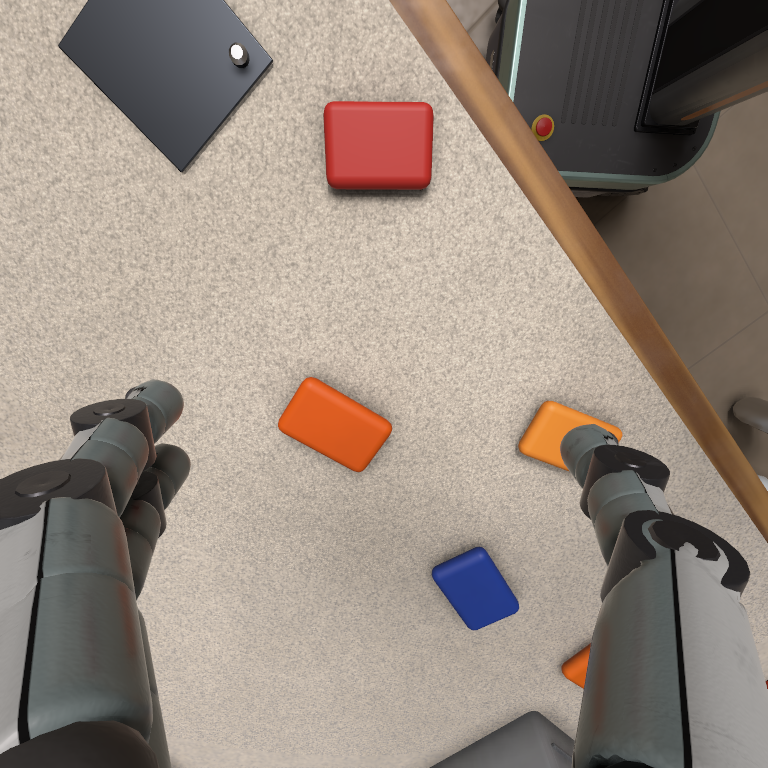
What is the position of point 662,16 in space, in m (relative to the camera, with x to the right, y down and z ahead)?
(0.539, -0.711, 0.715)

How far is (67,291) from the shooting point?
1.271 ft

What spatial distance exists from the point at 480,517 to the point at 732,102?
33.19 inches

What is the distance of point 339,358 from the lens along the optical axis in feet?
1.38

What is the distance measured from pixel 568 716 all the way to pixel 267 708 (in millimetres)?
521

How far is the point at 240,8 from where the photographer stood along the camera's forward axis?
0.32 metres

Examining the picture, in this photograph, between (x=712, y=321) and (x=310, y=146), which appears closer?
(x=310, y=146)

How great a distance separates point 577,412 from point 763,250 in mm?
1224

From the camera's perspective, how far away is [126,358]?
0.41 m

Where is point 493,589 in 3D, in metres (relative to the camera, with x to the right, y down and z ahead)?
(0.152, 0.284, 0.512)

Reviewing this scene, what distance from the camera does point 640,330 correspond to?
0.43 m

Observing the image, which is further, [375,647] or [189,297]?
[375,647]

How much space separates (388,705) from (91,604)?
2.551 ft

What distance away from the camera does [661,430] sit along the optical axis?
1.519ft

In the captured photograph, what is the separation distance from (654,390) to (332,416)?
1.264 feet

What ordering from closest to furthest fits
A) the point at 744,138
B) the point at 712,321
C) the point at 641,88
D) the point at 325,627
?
the point at 325,627 → the point at 641,88 → the point at 744,138 → the point at 712,321

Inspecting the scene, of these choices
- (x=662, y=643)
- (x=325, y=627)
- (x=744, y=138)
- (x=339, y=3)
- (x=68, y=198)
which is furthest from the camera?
(x=744, y=138)

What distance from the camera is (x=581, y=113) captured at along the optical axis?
771 mm

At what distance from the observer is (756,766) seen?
0.04m

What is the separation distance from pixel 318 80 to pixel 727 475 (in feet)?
2.21

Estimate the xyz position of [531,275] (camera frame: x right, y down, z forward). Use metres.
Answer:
(0.158, -0.116, 0.395)

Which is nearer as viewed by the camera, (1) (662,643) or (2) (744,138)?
(1) (662,643)

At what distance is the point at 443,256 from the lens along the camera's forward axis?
0.39 metres
